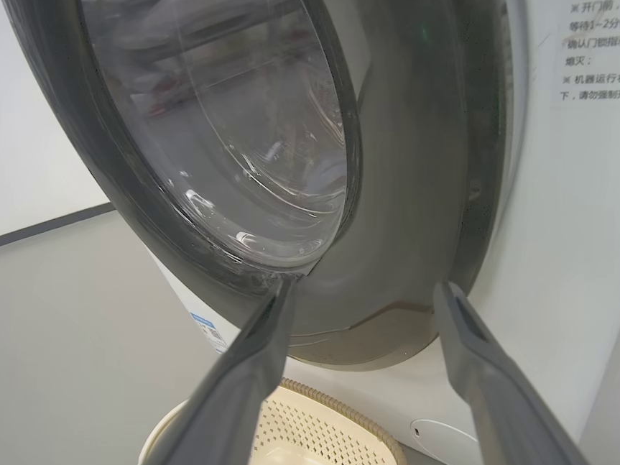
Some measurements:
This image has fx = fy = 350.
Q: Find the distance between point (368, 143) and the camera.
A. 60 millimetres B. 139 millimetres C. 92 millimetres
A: B. 139 millimetres
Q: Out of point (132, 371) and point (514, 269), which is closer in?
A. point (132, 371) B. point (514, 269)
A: B. point (514, 269)
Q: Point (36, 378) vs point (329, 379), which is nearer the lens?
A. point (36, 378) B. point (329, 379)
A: B. point (329, 379)
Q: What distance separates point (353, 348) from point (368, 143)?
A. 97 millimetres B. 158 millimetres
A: B. 158 millimetres
